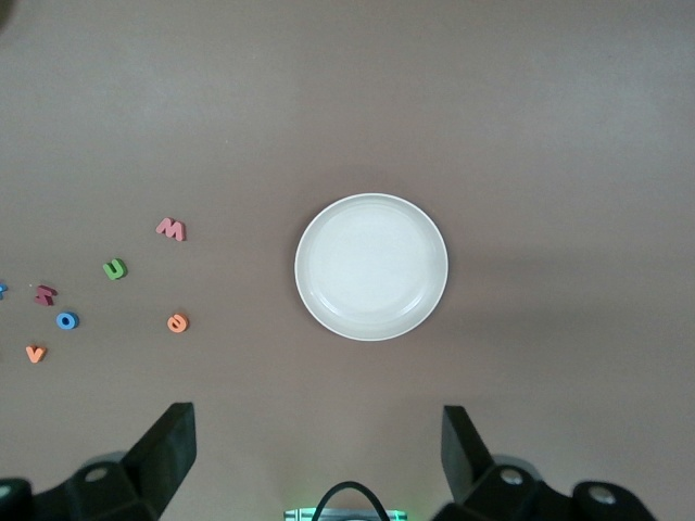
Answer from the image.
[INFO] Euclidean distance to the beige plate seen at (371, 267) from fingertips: 406 millimetres.
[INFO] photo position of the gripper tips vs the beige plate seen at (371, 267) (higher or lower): Lower.
